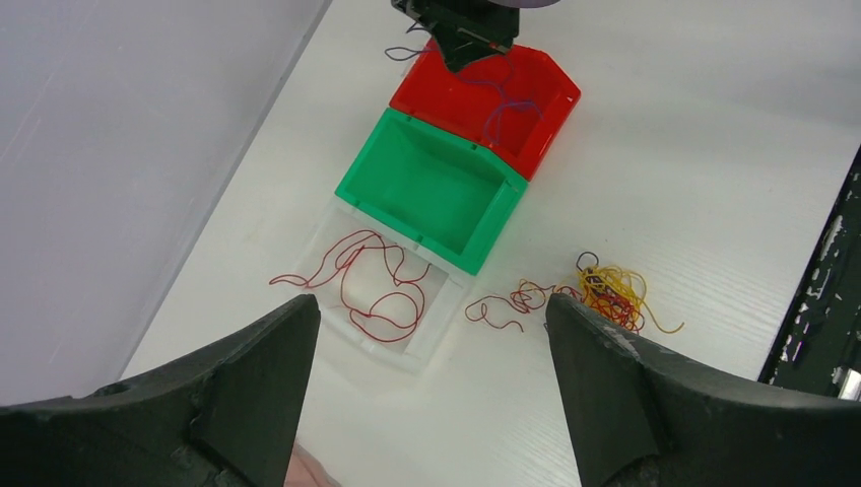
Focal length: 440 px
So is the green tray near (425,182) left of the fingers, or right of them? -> Left
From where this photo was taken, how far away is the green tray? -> 557 millimeters
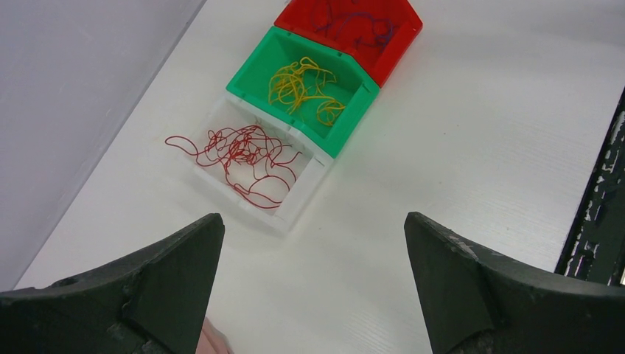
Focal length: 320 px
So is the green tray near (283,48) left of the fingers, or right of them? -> Left
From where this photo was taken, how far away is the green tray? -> 482 millimeters
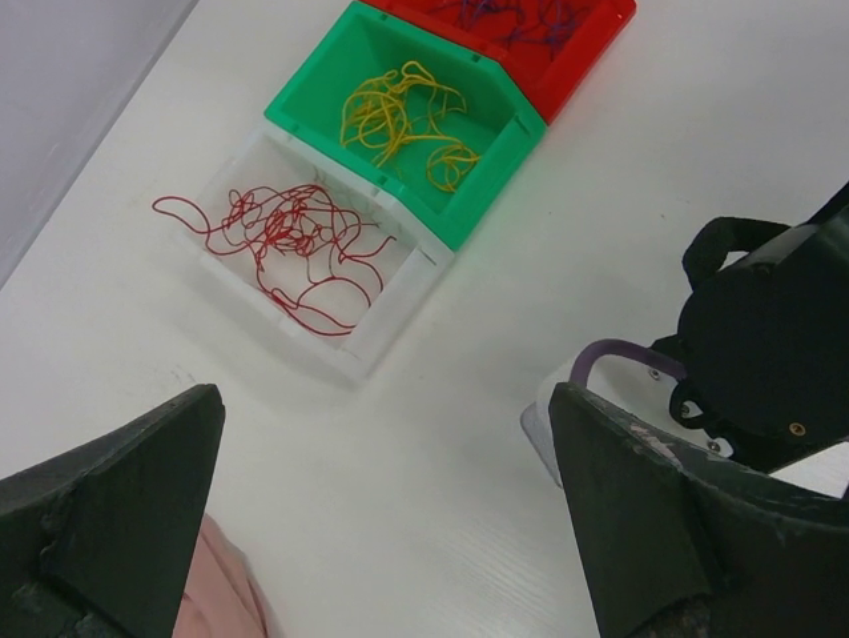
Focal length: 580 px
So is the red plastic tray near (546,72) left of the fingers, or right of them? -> Right
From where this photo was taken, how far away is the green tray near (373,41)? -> 468 millimeters
